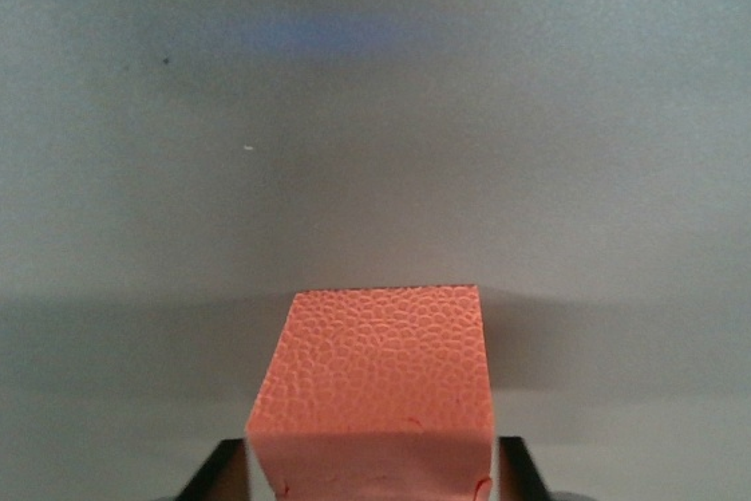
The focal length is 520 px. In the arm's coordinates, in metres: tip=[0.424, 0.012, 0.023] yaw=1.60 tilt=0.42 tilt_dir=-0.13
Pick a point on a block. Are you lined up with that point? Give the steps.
Block: at (378, 387)
Going straight down, the gripper lands at: (373, 456)
Offset right in the image ≈ 0.004 m
Offset up in the image ≈ 0.043 m
Image right, in the arm's axes = (cos(yaw), sin(yaw)) = (cos(1.60), sin(1.60)) = (-0.029, 1.000)
Image up, in the arm's axes = (-sin(yaw), cos(yaw)) = (-1.000, -0.029)
Move = offset right · image right + offset up · image up = 0.004 · (-0.029, 1.000) + 0.043 · (-1.000, -0.029) = (-0.043, 0.003) m
New position = tip + move = (0.424, 0.012) + (-0.043, 0.003) = (0.381, 0.015) m
Distance to move = √((-0.043)² + 0.003²) = 0.043 m
Lined up (within 0.02 m)? 0.043 ≥ 0.02, so no
